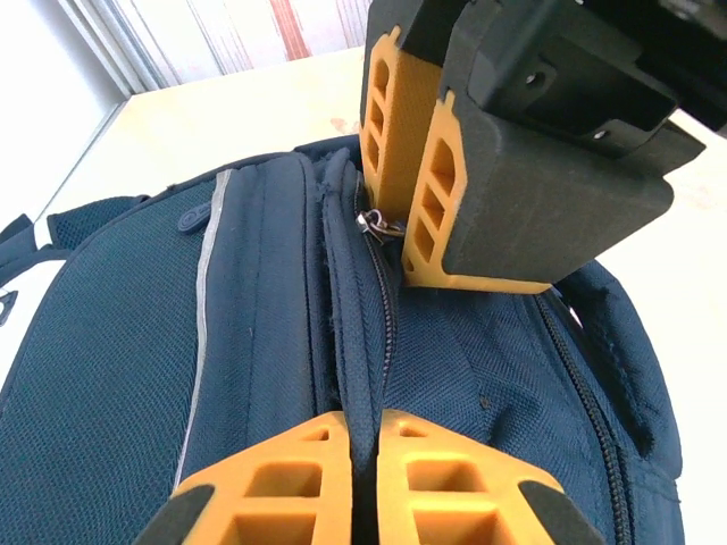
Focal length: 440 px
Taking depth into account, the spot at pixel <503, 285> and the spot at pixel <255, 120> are 0.440 m apart.
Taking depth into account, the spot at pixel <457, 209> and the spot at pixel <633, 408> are 0.077 m apart.
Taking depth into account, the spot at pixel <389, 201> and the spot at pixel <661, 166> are 0.072 m apart.
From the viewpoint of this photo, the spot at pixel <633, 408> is 0.118 m away.
